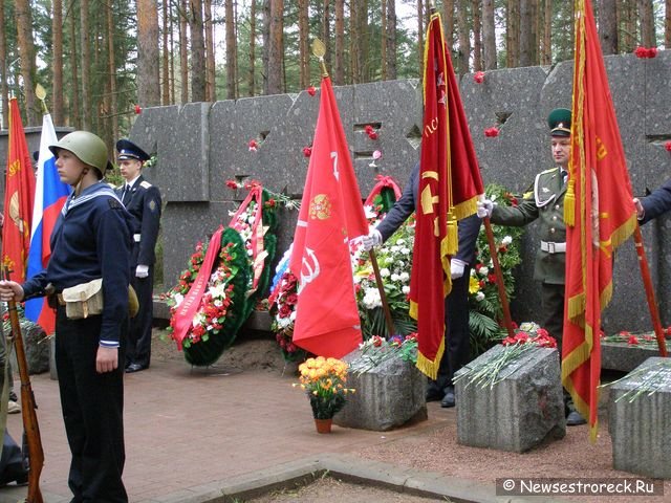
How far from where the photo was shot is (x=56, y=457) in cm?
593

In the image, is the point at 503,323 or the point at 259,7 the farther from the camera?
the point at 259,7

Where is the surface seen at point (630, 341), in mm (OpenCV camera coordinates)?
(2289, 695, 7152)

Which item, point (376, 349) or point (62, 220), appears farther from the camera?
point (376, 349)

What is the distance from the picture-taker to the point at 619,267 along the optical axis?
24.9 feet

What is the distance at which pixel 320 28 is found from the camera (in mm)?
27719

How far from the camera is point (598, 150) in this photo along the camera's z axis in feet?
18.2

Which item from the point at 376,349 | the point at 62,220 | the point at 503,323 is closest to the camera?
the point at 62,220

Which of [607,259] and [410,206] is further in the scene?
[410,206]

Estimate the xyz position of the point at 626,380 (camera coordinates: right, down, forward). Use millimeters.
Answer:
(1655, 736, 5246)

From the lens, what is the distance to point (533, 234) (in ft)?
26.8

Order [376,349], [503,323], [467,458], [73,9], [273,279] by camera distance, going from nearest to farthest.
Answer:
1. [467,458]
2. [376,349]
3. [503,323]
4. [273,279]
5. [73,9]

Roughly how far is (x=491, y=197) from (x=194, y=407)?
3.08 m

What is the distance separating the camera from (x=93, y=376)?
14.8 ft

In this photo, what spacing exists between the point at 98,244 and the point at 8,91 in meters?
24.5

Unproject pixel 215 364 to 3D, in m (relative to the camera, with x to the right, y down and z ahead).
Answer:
(-1.26, 1.18, 9.66)

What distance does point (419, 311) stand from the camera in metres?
6.11

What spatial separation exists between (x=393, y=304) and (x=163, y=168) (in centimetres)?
461

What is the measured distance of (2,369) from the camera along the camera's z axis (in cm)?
484

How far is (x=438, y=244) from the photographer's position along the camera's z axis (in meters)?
6.14

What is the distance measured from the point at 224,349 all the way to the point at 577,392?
4515 millimetres

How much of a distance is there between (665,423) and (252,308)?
528 centimetres

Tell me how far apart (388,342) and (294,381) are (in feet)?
5.82
